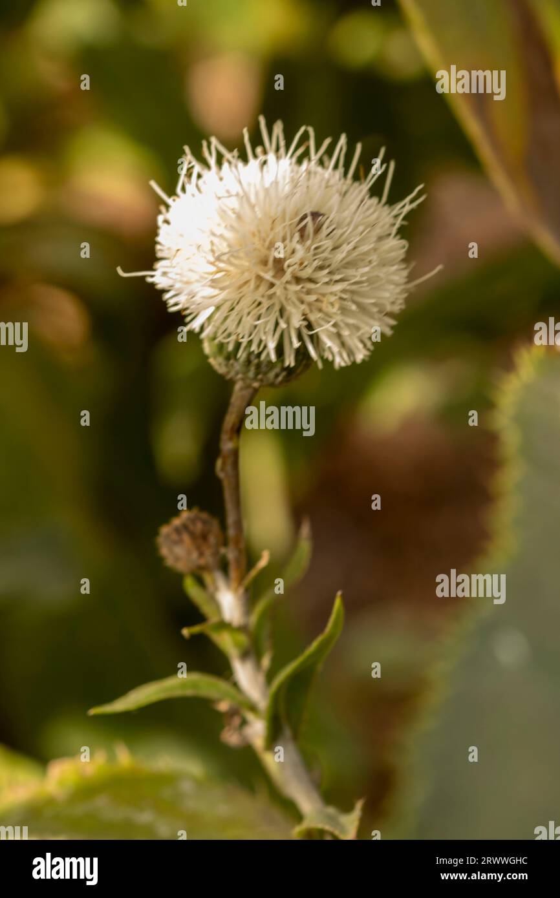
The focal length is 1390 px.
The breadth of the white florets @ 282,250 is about 2.5 cm.
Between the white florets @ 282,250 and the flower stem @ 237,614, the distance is 3.8 cm.
